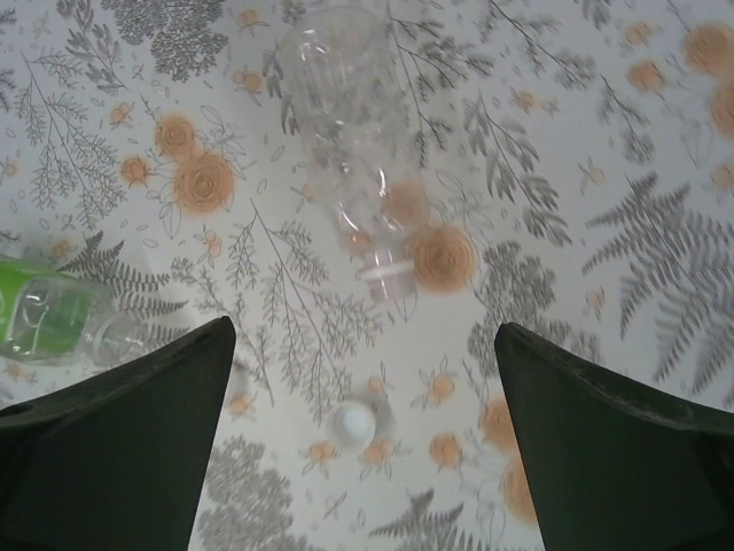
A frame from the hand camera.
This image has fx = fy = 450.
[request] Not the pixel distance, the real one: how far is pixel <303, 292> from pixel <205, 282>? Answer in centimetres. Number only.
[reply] 7
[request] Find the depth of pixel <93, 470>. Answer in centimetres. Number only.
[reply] 7
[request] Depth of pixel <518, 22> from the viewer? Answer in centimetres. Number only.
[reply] 28
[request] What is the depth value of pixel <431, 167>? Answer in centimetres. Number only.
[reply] 29
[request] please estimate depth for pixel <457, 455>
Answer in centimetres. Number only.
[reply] 27
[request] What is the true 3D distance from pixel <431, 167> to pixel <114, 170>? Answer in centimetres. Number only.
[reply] 23
